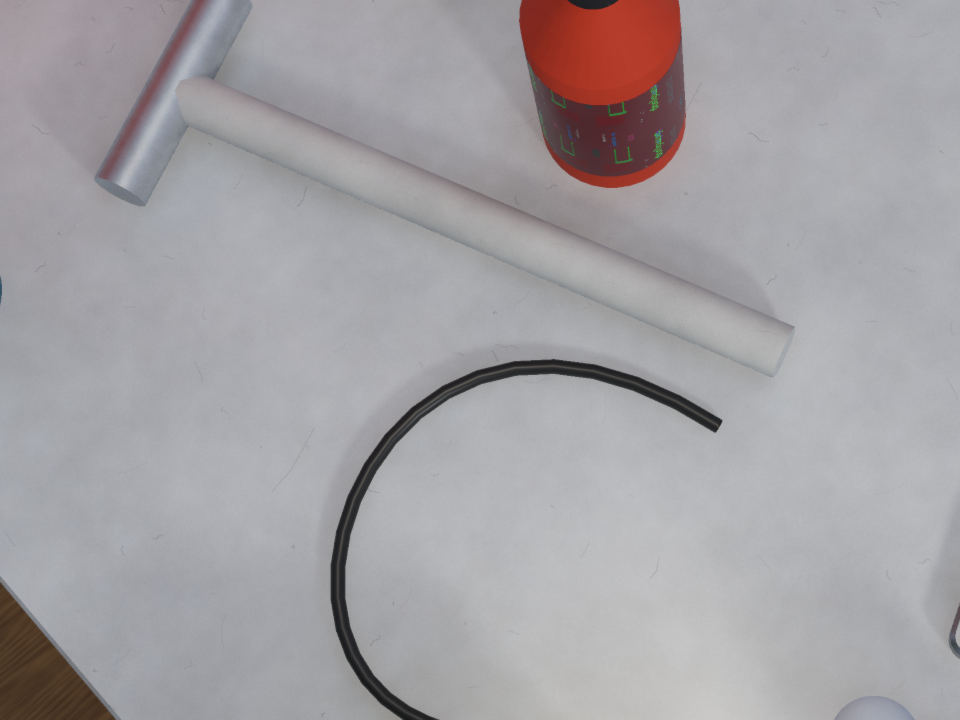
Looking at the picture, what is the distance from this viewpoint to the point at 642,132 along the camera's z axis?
1.008 meters

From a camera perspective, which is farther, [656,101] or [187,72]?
[187,72]

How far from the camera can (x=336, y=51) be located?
1.098 meters

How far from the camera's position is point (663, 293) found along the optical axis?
102.1cm

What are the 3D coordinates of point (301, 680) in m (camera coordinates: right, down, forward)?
(-0.079, 0.141, 1.016)

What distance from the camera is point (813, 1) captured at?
42.48 inches

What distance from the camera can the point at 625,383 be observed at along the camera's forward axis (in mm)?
1031

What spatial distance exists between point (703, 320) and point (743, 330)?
1.8cm

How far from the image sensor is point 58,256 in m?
1.084

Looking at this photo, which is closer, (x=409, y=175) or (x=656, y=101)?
(x=656, y=101)

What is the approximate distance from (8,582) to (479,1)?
1.146 ft

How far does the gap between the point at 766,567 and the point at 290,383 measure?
0.231 m

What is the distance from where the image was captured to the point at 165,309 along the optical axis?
1071mm

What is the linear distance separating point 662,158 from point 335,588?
24.5cm

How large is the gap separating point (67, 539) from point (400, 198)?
0.710 feet

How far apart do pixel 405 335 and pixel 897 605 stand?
251 millimetres

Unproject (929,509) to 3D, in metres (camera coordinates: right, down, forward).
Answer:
(0.196, 0.065, 1.007)

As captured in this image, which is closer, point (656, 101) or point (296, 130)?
point (656, 101)

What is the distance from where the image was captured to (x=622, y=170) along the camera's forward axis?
3.422ft

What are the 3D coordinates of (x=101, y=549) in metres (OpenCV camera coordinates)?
(-0.171, 0.086, 1.042)

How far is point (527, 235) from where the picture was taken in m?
1.035
